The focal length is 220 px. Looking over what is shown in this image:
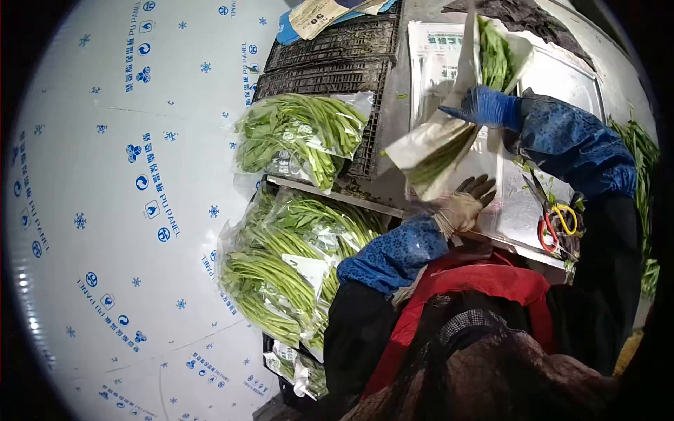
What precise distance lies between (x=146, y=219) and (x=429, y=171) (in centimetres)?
89.6

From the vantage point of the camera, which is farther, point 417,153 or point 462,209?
point 417,153

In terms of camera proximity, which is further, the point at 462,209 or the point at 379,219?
the point at 379,219

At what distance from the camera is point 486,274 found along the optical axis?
0.804 feet

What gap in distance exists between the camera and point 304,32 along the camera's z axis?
25.50 inches

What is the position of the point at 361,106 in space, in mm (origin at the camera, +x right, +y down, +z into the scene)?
(70, -301, 571)

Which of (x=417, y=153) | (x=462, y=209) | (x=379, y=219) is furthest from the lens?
(x=379, y=219)

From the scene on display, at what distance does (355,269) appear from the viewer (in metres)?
0.42

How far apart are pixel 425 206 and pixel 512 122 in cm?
35.2

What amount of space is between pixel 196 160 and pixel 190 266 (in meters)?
0.43

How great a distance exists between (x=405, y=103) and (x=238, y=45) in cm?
75.4

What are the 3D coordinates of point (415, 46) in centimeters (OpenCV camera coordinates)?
(25.2, -52.9, 51.4)

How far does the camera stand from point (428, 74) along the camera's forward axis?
1.693 feet

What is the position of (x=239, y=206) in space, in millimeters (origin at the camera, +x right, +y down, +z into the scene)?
(-438, -16, 904)

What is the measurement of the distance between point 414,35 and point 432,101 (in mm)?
261

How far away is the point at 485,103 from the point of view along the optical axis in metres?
0.27

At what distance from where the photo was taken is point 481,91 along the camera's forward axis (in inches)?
10.57

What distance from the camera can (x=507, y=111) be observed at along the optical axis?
0.24 metres

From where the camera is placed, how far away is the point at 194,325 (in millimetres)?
726

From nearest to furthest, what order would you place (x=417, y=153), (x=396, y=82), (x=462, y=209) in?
(x=462, y=209) → (x=417, y=153) → (x=396, y=82)

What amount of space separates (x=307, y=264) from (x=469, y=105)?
647 mm

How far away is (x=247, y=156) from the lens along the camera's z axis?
0.71 meters

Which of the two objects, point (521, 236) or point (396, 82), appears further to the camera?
point (396, 82)
